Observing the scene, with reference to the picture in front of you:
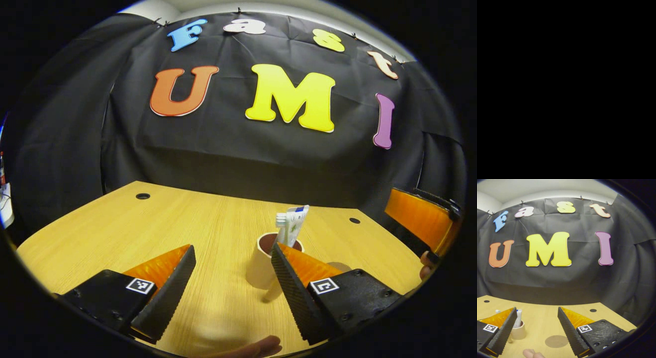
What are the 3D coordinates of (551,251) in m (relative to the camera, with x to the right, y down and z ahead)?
(-0.118, -0.157, 0.654)

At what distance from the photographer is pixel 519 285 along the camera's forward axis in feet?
1.93

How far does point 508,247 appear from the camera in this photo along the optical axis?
65.2 centimetres

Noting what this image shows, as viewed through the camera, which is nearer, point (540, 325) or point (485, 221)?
point (540, 325)

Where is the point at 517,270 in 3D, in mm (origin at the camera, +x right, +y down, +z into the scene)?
(-417, 12, 620)

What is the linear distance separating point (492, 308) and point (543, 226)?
0.92m

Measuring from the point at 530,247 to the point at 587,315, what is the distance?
0.76 metres

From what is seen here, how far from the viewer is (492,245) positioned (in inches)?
25.01

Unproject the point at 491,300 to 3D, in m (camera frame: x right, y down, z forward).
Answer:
(-0.640, 0.339, 0.457)

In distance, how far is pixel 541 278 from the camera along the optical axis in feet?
2.03

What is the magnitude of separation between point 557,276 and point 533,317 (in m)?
0.38

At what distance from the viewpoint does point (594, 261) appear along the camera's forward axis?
636 mm

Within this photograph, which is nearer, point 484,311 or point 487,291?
point 484,311

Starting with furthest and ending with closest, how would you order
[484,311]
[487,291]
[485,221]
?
[485,221]
[487,291]
[484,311]

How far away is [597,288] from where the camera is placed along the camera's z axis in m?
0.65

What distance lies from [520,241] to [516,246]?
73 mm

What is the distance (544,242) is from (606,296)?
0.77 metres

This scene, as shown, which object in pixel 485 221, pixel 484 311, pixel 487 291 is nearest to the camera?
pixel 484 311

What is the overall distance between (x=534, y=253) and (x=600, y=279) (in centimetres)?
60.6

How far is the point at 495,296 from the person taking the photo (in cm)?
55.9

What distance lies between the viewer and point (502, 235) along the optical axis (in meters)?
0.67

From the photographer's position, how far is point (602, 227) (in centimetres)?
66.9
